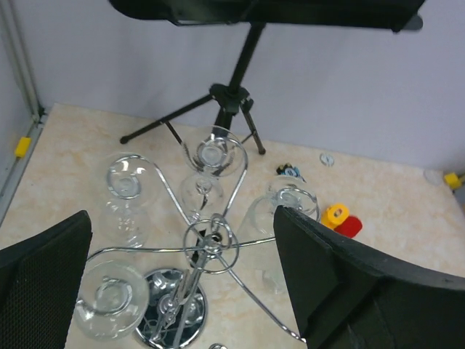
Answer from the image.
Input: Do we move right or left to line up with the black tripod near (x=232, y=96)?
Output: To bring the tool in line with the black tripod near (x=232, y=96), nudge it right.
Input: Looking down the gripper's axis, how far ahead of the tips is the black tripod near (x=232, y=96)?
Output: Counting only the direction the gripper points, the black tripod near (x=232, y=96) is ahead of the jaw tips by 342 mm.
